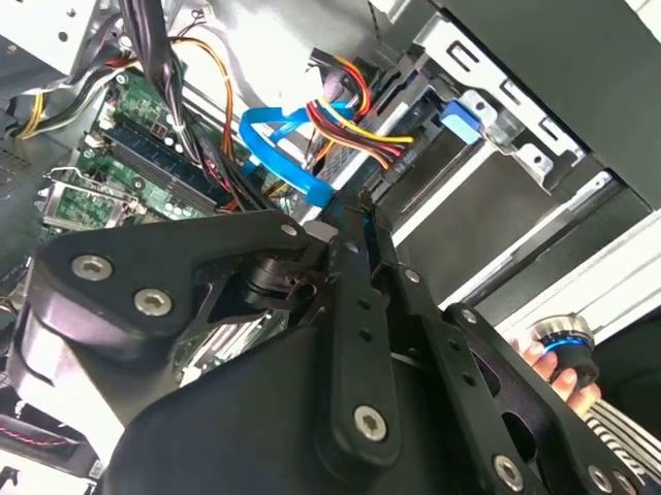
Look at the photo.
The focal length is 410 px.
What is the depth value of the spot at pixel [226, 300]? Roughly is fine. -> Roughly 11 cm.
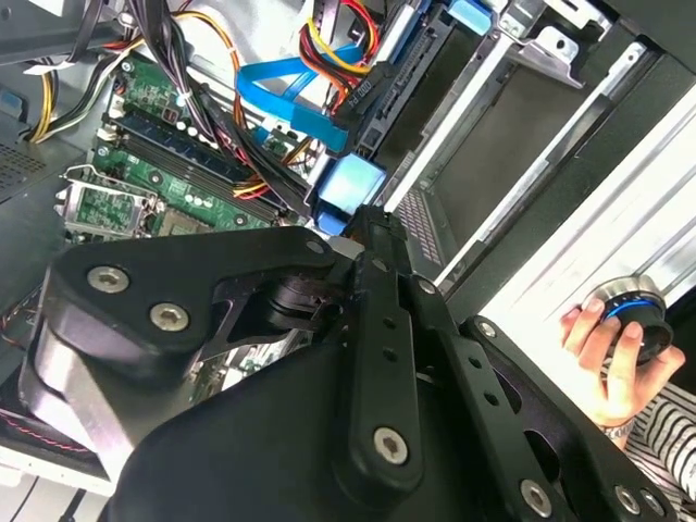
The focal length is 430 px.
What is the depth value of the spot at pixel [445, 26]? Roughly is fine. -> Roughly 17 cm.
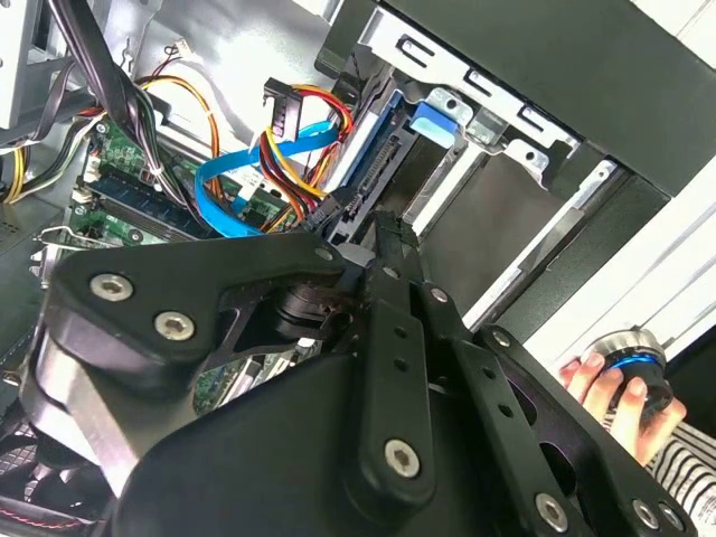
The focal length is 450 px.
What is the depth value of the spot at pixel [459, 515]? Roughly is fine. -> Roughly 7 cm.
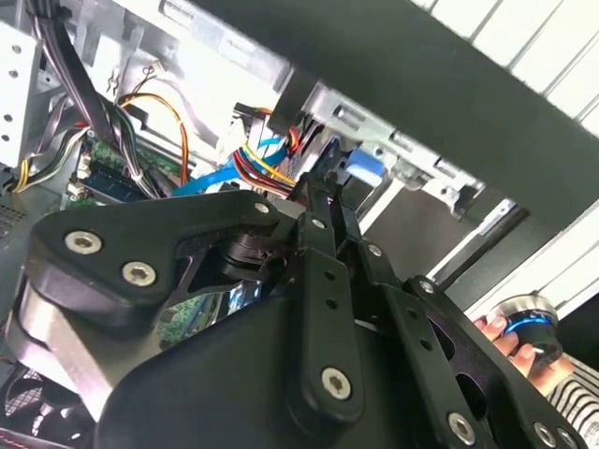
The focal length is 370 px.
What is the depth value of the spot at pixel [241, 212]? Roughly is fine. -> Roughly 10 cm.
